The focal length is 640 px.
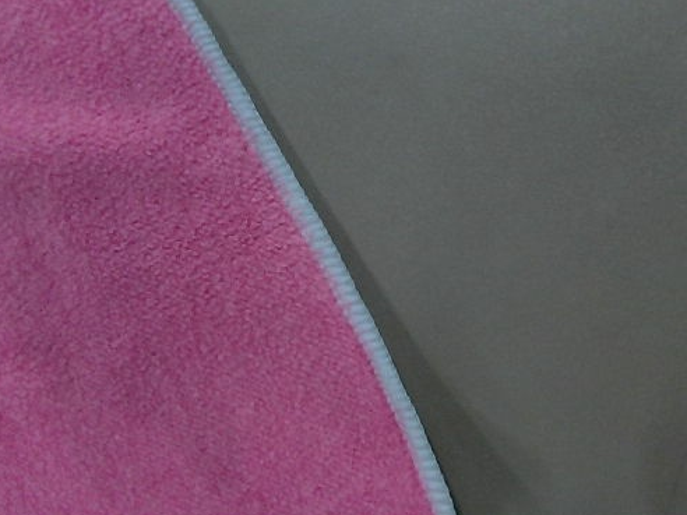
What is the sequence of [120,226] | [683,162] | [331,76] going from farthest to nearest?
[120,226] > [331,76] > [683,162]

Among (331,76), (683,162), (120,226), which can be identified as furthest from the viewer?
(120,226)

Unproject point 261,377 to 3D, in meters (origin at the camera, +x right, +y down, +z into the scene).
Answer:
(-0.023, 0.034, 0.186)

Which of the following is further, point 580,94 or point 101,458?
point 101,458

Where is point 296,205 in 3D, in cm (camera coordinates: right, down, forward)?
(-1.3, -1.5, 18.1)

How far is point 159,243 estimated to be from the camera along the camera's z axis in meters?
0.195

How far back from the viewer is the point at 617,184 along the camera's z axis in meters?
0.157

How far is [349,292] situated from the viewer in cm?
17.8

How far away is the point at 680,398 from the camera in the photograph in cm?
15.5

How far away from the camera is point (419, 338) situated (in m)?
0.174

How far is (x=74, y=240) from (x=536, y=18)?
5.84 inches

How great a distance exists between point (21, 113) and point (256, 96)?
0.261ft

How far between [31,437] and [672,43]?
21.6 centimetres

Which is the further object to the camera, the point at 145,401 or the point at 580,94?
the point at 145,401

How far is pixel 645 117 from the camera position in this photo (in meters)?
0.154

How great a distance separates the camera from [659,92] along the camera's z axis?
15.3 cm

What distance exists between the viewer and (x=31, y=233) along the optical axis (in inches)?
8.14

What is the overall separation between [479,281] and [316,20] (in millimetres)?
85

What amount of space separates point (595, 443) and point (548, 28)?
4.18 inches

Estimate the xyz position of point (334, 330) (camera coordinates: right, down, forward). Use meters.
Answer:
(-0.002, 0.020, 0.179)

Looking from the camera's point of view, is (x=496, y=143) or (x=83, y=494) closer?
(x=496, y=143)

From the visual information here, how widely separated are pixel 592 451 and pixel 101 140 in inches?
6.48

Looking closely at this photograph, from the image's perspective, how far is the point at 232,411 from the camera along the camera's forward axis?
0.619 feet
